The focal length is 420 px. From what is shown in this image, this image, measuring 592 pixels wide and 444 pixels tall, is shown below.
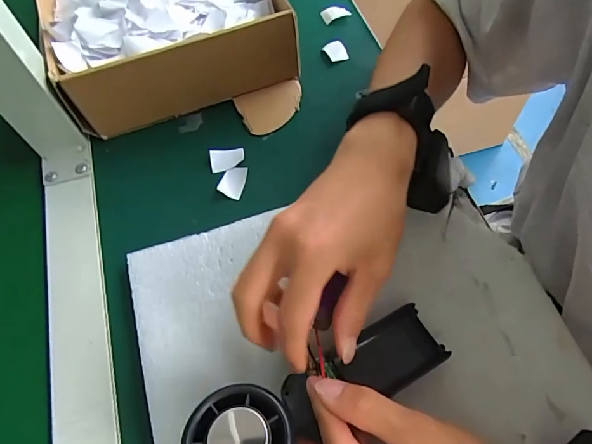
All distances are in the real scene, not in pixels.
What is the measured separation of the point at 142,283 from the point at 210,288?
50mm

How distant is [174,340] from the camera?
0.294m

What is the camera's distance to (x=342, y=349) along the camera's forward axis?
0.240 meters

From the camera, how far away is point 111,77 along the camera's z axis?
0.339 metres

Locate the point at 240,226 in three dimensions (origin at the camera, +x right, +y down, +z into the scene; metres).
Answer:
(-0.043, 0.003, 0.332)

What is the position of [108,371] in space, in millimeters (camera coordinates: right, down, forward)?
(-130, 104, 301)

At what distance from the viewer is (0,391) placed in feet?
1.481

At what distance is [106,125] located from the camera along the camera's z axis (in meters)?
0.378

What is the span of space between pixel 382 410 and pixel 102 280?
0.230 m

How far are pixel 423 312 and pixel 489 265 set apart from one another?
0.203 feet

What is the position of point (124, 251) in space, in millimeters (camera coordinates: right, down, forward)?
(-130, 22, 329)

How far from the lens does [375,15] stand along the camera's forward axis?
30.86 inches

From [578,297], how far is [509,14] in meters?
0.198

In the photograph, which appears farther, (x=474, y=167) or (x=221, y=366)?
(x=474, y=167)

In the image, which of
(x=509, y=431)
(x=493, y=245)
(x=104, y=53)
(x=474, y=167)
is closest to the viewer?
(x=509, y=431)

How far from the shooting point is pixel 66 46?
13.84 inches

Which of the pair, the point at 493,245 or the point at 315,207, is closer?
the point at 315,207

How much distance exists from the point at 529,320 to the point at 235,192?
0.244 m

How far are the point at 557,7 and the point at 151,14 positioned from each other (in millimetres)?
306

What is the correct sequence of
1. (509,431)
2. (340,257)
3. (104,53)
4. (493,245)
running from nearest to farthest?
(340,257) < (509,431) < (493,245) < (104,53)

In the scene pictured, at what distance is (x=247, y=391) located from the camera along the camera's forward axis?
0.748ft

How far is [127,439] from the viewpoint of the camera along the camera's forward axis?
0.893 feet
